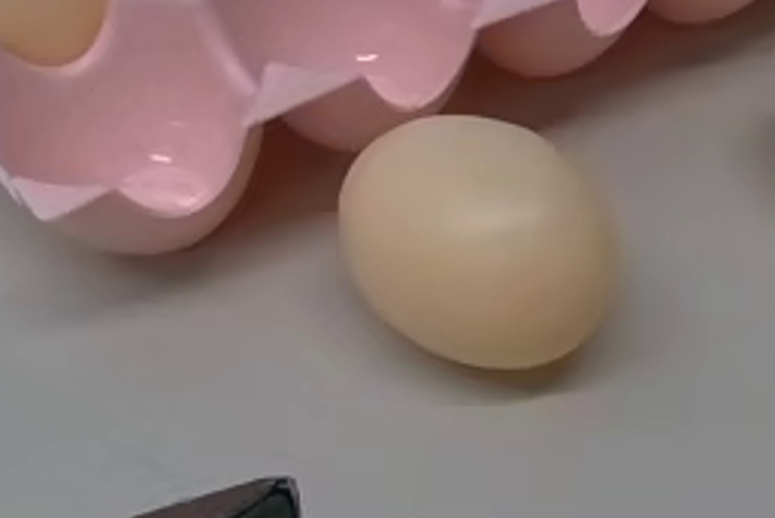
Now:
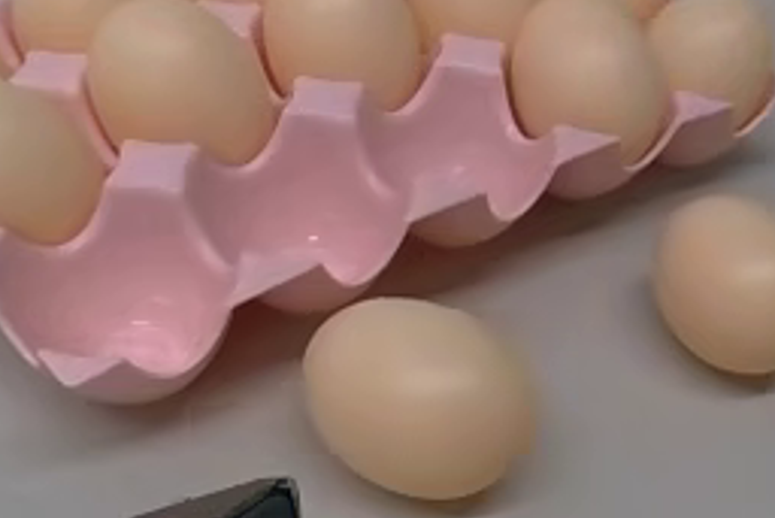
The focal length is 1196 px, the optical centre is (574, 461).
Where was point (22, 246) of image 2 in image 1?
[14, 63]
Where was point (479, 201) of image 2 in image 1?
[567, 6]
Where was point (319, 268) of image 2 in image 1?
[361, 83]
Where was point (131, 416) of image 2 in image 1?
[148, 268]
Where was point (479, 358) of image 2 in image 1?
[553, 203]
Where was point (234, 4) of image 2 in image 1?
out of view
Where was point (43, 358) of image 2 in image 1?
[19, 188]
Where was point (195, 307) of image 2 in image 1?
[216, 134]
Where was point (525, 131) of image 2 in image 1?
out of view
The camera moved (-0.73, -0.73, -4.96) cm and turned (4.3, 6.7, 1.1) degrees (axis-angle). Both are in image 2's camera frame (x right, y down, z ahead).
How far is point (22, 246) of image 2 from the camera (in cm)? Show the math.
Match in image 1: (14, 63)
Lens distortion: small
With the camera's turn undone = (14, 63) rotated by (-4.3, -6.7, -1.1) degrees = (-159, 151)
Disparity in x = -159 - 22 = -181 px
Pixels from centre = -159 - 574 = -733 px
Depth = (focal length * move right - pixels from centre * move ahead) / disparity = (1196 * (-0.73) - (-733) * (-4.96)) / (-181) = (-873.08 - 3635.68) / (-181) = -4508.76 / (-181) = 24.9 cm
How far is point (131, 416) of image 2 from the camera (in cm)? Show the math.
Match in image 1: (148, 268)
Lens distortion: small
With the camera's turn undone = (148, 268) rotated by (-4.3, -6.7, -1.1) degrees = (-15, 362)
Disparity in x = -15 - 131 = -146 px
Pixels from centre = -15 - 574 = -589 px
Depth = (focal length * move right - pixels from centre * move ahead) / disparity = (1196 * (-0.73) - (-589) * (-4.96)) / (-146) = (-873.08 - 2921.44) / (-146) = -3794.52 / (-146) = 26.0 cm
